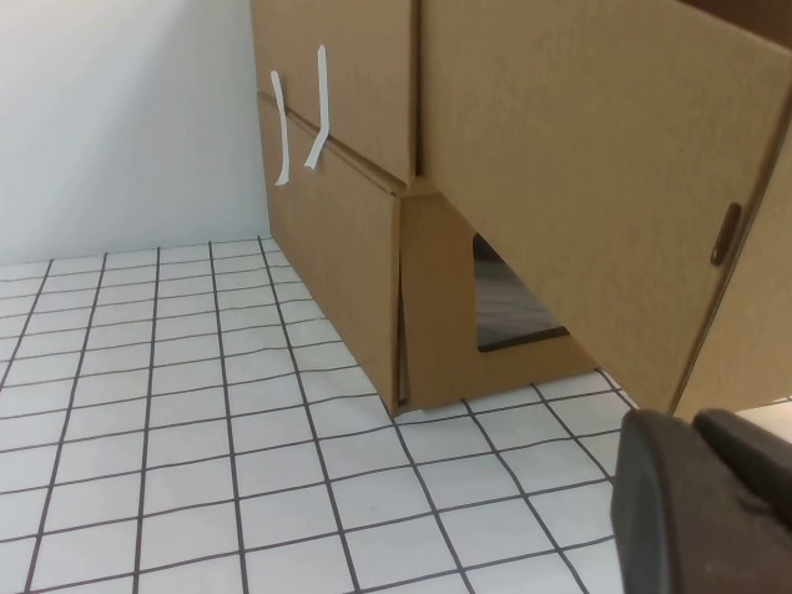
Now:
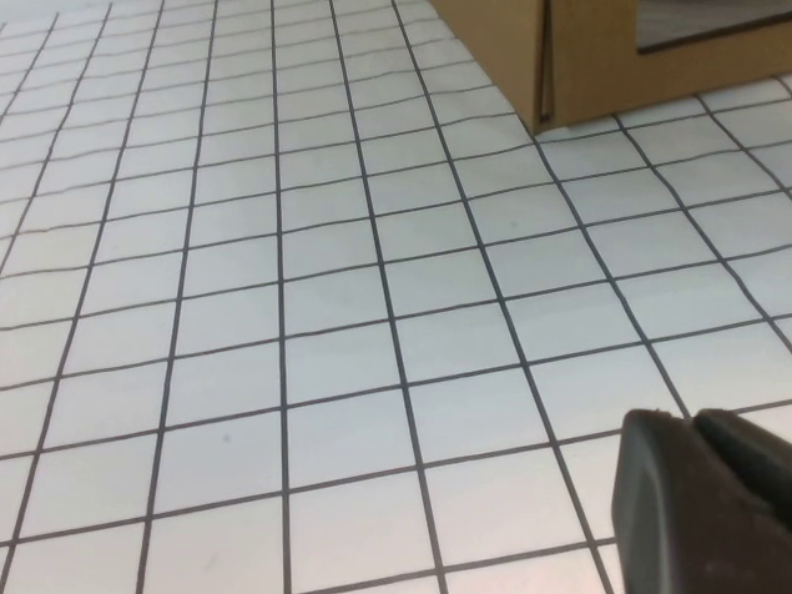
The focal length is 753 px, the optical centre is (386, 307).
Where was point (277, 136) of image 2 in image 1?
[148, 411]
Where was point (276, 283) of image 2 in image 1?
[131, 575]
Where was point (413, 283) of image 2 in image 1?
[273, 574]
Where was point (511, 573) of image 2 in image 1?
out of view
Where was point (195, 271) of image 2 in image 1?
[47, 560]
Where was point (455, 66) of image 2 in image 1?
[325, 346]
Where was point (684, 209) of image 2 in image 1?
[524, 496]
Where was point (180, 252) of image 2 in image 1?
[33, 538]
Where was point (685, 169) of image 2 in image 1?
[525, 455]
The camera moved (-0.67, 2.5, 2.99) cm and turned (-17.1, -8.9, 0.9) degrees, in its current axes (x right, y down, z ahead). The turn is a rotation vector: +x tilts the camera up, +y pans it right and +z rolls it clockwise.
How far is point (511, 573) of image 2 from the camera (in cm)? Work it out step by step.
Same point in image 1: out of view, so can't triangulate
Depth by eye ~ 23.3 cm
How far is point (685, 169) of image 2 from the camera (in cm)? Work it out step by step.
Same point in image 1: (525, 455)
Lens distortion: small
With the camera's turn undone = (525, 455) rotated by (17.1, 8.9, -0.9) degrees = (649, 226)
Disparity in y = 226 - 169 = 57 px
Pixels from centre = 226 - 307 = -81 px
Depth = (focal length * move down - pixels from centre * move ahead) / disparity = (753 * 2.5 - (-81) * 2.99) / 57 = (1882.5 - (-242.19)) / 57 = 2124.69 / 57 = 37.3 cm
